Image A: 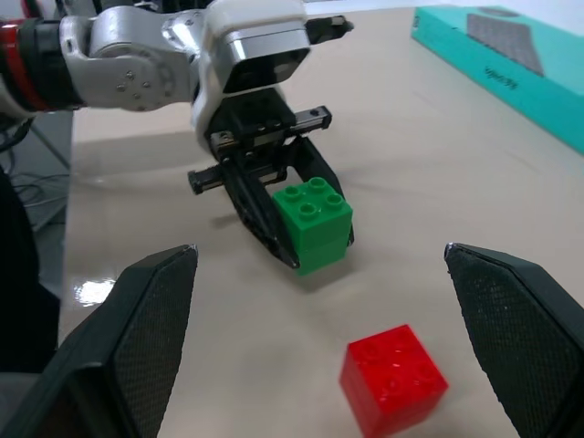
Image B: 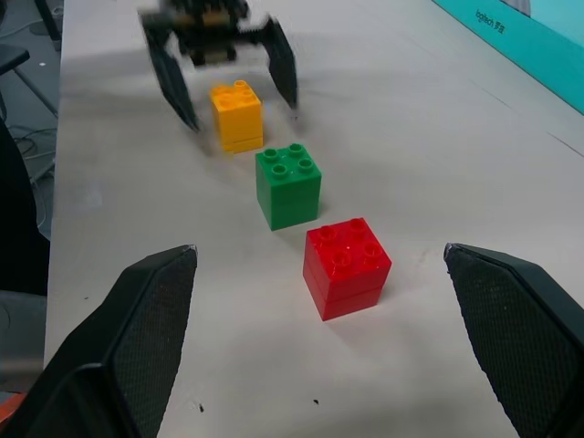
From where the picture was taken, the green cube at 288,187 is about 19.5cm away.
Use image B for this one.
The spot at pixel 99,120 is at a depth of 27.6cm.
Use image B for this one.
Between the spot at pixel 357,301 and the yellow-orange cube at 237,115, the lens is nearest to the spot at pixel 357,301.
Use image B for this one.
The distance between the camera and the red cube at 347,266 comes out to 15.5cm.
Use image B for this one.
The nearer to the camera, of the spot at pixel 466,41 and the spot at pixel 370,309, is the spot at pixel 370,309.
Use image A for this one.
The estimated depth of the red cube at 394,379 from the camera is 14.4cm.
